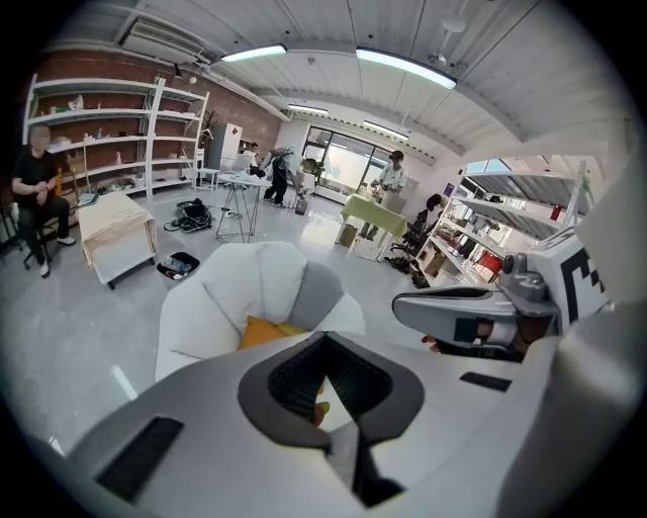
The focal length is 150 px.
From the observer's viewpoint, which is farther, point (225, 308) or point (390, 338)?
point (390, 338)

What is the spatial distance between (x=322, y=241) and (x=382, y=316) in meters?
1.394

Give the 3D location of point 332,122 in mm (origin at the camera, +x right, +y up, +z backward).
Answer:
(263, 4383, -3983)

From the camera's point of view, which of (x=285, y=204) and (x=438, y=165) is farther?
(x=438, y=165)

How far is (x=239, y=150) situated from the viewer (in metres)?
3.538

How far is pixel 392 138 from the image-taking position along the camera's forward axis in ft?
12.654

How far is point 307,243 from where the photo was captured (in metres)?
2.101

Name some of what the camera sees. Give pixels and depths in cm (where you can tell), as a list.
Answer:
- seat (227, 294): 49.2 cm
- person (41, 192)
- pillow (266, 331): 52.2 cm

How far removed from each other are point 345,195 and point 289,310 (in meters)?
5.026

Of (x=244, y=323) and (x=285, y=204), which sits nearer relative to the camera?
(x=244, y=323)

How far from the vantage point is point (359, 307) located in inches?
29.66

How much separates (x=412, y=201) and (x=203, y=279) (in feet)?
19.164

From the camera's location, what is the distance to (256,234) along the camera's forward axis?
1.825 meters

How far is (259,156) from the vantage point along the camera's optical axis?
14.784 ft

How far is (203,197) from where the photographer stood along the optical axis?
2.235m

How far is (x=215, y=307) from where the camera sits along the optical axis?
464mm

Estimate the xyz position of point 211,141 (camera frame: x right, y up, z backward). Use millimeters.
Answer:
(-2729, 2853, -2662)

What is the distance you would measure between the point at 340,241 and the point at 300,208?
4.049 feet
